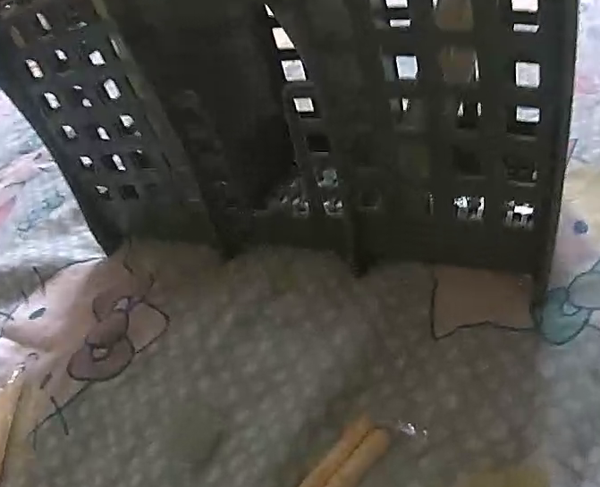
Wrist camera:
Give me the depth of the surface at (290, 466). Answer in cm. Just the number.

12.8

Given the surface at (437, 258) and the caddy at pixel (428, 90), return the one closer to the camera.

caddy at pixel (428, 90)

Camera distance of the surface at (512, 468), in cm? Just the number.

11.4

Nearer to camera: the surface at (582, 0), or the surface at (475, 433)?

surface at (475, 433)

Next, the distance between the surface at (512, 468) and the caddy at pixel (428, 90). Answer in cm. Just the number.

9.2

distance camera the surface at (375, 50)
Answer in cm. Just the number.

12.6

What distance separates the surface at (128, 464) from the camera, in cm? Just the number.

13.9

Not the pixel distance, the real one: how far is the surface at (128, 464) from the surface at (475, 433), in cm? Just the number.

9.4

